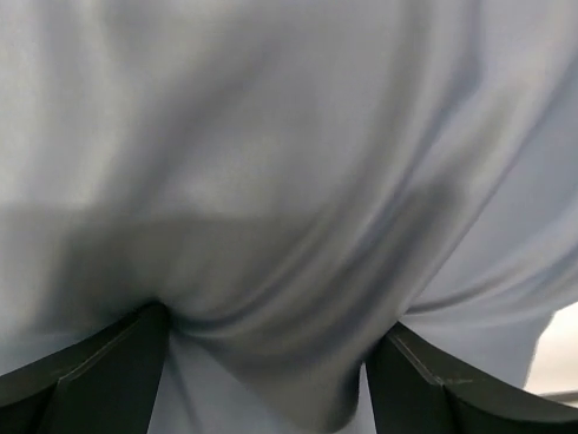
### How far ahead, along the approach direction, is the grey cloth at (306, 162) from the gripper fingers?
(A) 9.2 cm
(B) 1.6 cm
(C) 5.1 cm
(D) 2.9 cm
B

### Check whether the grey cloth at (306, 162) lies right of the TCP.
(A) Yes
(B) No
A

